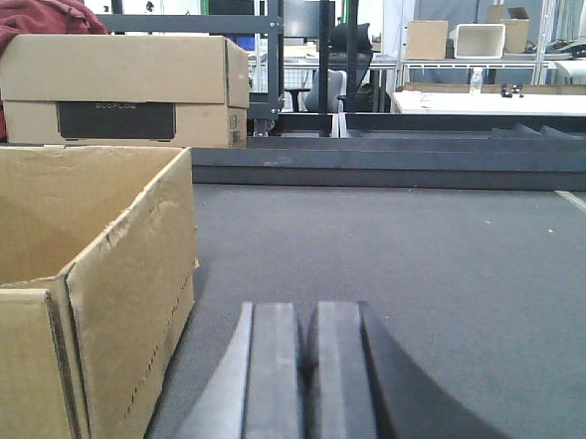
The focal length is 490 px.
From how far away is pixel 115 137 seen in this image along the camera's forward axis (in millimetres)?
1029

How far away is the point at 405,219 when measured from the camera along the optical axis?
844mm

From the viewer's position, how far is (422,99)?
85.67 inches

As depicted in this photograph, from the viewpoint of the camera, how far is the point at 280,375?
0.084 meters

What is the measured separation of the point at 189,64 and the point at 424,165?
0.507 metres

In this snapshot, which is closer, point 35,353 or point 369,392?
point 369,392

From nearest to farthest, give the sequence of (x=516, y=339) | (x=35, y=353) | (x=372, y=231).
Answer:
(x=35, y=353) → (x=516, y=339) → (x=372, y=231)

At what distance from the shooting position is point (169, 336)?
48.8 centimetres

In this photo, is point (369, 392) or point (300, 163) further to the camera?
point (300, 163)

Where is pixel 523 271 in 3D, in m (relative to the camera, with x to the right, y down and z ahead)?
(0.313, 0.071, 0.672)

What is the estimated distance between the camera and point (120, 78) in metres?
0.984

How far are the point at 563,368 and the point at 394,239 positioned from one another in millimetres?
321

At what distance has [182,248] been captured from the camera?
1.708ft

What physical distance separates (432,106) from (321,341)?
2161 millimetres

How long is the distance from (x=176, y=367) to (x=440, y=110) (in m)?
1.780

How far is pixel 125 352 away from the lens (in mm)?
355

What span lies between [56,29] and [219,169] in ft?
1.439

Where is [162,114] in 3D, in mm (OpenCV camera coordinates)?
(-267, -215, 1010)

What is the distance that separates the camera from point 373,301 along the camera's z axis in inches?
23.97

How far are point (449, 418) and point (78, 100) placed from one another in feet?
3.488

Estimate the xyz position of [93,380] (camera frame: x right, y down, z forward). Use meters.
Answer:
(-0.119, 0.096, 0.300)

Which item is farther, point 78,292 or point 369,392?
point 78,292

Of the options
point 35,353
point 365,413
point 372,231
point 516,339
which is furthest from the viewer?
point 372,231
